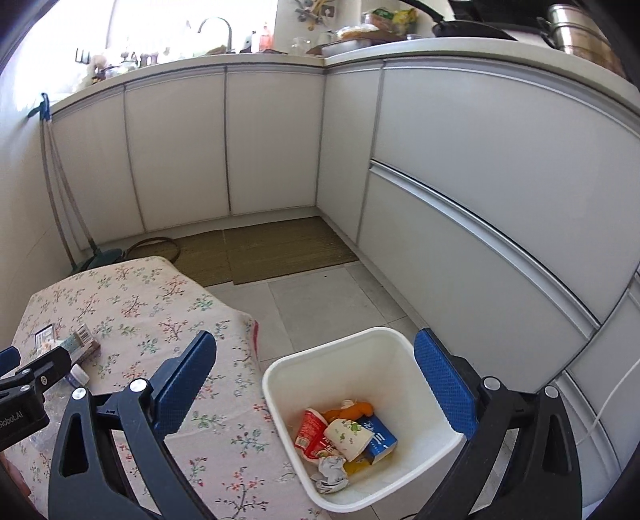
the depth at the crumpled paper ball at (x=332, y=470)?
12.9 inches

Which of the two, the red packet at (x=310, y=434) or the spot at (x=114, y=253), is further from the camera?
The spot at (x=114, y=253)

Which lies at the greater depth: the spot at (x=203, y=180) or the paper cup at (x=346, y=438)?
The spot at (x=203, y=180)

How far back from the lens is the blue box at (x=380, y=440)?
15.3 inches

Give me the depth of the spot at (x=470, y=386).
2.5 inches

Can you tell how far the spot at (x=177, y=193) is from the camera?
34.6 inches

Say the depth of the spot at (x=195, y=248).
38.6 inches

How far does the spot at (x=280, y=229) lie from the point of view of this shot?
44.9 inches

